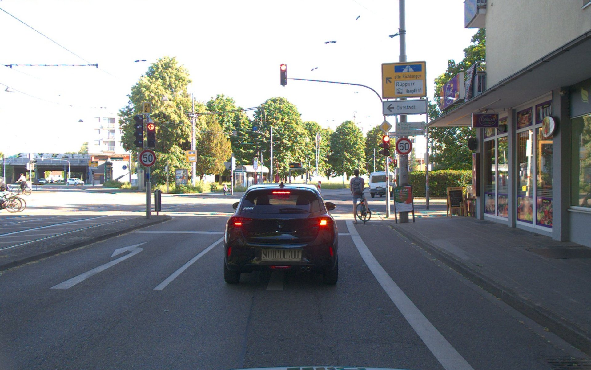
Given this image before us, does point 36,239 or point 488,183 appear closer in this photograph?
point 36,239

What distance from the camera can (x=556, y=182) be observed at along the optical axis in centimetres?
1099

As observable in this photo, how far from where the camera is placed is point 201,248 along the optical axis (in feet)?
36.1

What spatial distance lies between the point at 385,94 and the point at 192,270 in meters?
11.3

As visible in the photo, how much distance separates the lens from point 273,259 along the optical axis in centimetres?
684

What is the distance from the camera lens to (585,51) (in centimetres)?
770

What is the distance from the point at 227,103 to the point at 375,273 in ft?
231

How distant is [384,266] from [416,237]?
3.81m

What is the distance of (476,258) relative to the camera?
29.4ft

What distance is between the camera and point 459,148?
4001 centimetres

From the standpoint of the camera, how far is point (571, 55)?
7945 millimetres

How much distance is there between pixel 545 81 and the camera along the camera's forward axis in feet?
33.0

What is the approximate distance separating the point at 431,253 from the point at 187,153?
4813 cm

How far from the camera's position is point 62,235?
44.4ft

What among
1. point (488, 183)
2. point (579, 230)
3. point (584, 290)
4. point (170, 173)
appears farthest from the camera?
point (170, 173)

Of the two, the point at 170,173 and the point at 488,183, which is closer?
the point at 488,183

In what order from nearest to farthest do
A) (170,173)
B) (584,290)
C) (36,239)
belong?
1. (584,290)
2. (36,239)
3. (170,173)

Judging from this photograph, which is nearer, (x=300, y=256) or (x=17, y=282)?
(x=300, y=256)

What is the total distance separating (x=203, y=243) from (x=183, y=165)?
50380 mm

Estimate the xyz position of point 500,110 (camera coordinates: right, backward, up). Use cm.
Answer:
(585, -1453, 199)

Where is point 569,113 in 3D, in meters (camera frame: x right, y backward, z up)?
(5.77, -10.63, 1.40)

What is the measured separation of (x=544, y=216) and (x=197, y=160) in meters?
46.1

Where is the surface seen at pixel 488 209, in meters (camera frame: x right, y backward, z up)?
(6.27, -16.55, -0.89)
